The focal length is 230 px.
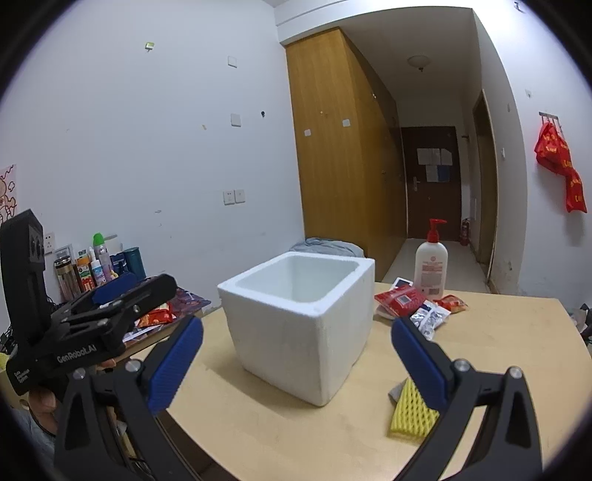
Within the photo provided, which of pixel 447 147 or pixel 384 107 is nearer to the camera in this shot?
pixel 384 107

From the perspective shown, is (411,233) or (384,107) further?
(411,233)

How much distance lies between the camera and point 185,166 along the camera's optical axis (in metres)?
1.07

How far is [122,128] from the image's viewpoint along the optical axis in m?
0.72

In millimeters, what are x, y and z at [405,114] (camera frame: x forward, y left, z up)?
(3197, -1965, 2490)

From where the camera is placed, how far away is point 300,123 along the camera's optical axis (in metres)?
1.77

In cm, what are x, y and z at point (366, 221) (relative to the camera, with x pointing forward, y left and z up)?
(173.2, -55.4, 23.9)

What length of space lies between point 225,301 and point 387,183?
247.9 centimetres

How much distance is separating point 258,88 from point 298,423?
6.281ft

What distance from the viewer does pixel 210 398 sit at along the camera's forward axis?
0.919 feet

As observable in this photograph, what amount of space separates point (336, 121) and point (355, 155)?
0.33 metres

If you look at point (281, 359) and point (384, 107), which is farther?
point (384, 107)

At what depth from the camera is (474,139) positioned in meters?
2.12

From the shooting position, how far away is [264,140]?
1540 mm

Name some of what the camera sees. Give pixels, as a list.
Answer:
- table (481,370)

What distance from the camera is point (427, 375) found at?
2.65 inches

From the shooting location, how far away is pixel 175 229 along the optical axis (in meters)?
1.07

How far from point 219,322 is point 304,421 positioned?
13.35 inches
